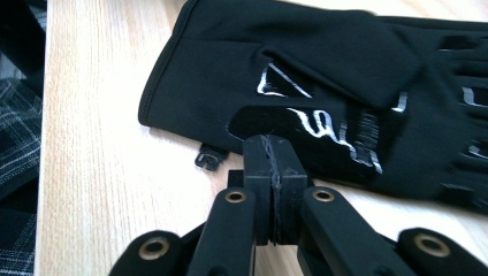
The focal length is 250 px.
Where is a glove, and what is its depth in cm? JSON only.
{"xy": [327, 78], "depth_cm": 11.6}
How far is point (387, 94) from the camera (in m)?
0.109
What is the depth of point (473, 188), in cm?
9.4
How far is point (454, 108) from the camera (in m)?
0.105
